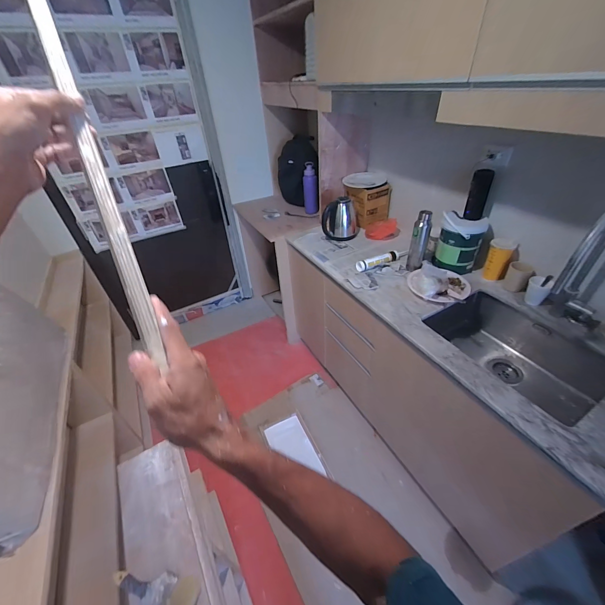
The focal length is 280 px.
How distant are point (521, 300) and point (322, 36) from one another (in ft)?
4.61

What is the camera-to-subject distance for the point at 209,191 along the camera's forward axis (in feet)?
6.74

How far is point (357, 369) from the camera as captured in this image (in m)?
1.55

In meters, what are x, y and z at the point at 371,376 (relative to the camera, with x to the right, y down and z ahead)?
(0.354, 0.377, 1.453)

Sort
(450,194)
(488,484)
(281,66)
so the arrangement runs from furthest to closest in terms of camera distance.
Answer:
(281,66) → (450,194) → (488,484)

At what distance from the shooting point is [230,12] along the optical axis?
5.135 feet

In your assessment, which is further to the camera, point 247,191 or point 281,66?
point 247,191

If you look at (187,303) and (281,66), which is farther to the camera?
(187,303)

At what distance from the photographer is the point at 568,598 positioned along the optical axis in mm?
1123

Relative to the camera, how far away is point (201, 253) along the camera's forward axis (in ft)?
7.39

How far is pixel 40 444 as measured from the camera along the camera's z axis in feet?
2.62

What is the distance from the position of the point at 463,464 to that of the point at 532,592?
0.59m

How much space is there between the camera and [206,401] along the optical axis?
0.28m

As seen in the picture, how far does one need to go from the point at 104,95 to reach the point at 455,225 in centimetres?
186.2

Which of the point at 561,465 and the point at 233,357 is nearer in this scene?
the point at 561,465

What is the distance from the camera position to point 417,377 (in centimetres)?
114.2

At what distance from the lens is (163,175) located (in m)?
1.84

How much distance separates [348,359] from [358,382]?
0.15 meters

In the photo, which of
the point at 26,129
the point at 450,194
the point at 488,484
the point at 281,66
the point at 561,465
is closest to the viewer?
the point at 26,129

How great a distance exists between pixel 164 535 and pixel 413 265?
1.34m

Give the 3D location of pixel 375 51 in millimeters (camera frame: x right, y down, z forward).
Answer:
(272, -939, 1066)

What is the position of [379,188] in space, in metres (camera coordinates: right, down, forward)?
(0.423, -0.626, 1.559)

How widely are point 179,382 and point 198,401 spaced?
0.085 feet
